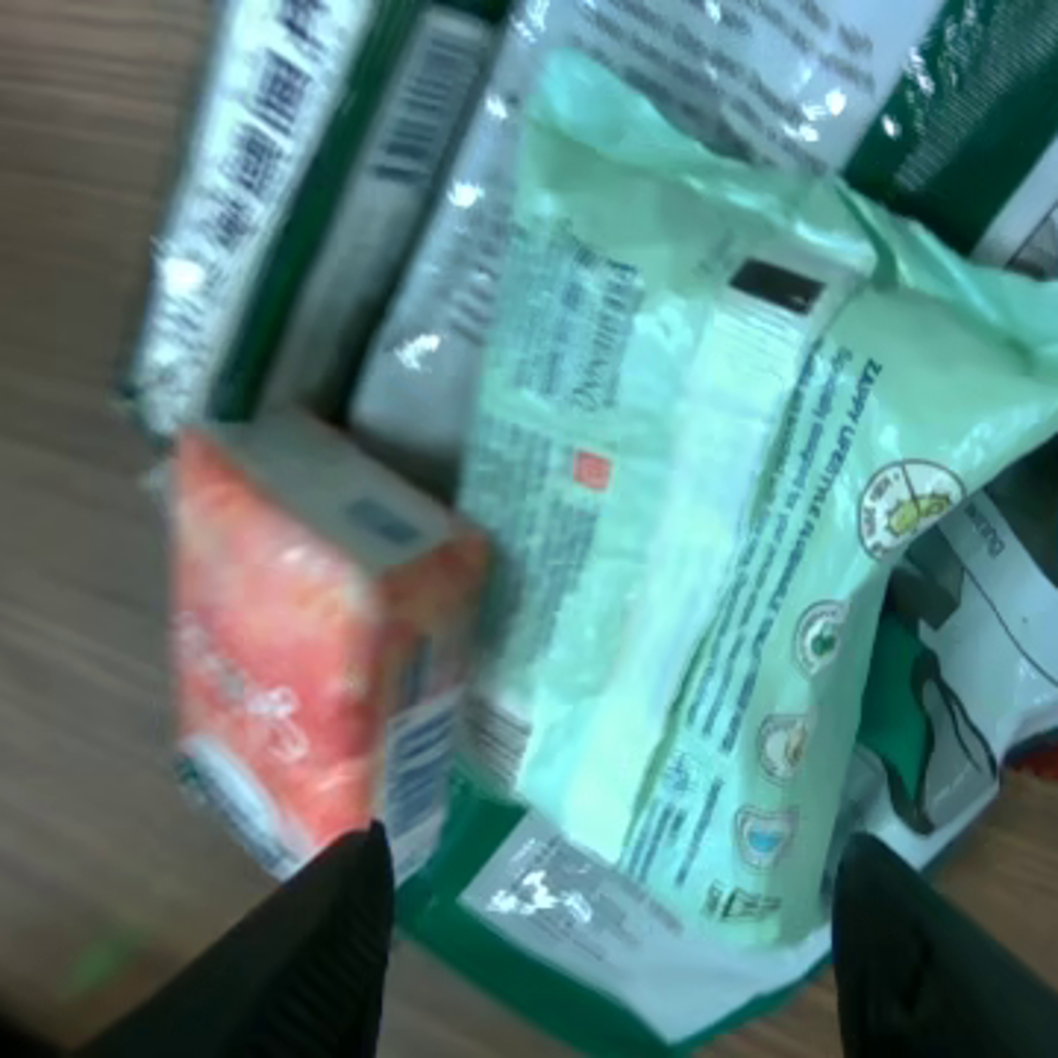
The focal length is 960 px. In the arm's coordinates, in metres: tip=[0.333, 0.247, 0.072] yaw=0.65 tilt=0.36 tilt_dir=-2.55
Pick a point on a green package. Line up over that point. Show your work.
Green package: at (774, 377)
Spot straight below the gripper: (715, 677)
Offset right in the image ≈ 0.006 m
Offset up in the image ≈ 0.042 m
Image right, in the arm's axes = (cos(yaw), sin(yaw)) = (cos(0.65), sin(0.65)) = (0.796, 0.605)
Image up, in the arm's axes = (-sin(yaw), cos(yaw)) = (-0.605, 0.796)
Move = offset right * image right + offset up * image up = 0.006 * (0.796, 0.605) + 0.042 * (-0.605, 0.796) = (-0.021, 0.037) m
Target = tip + move = (0.333, 0.247) + (-0.021, 0.037) = (0.312, 0.284) m
Distance to move = sqrt((-0.021)^2 + 0.037^2) = 0.043 m
Lined up already (within 0.02 m)? 0.043 >= 0.02, so no
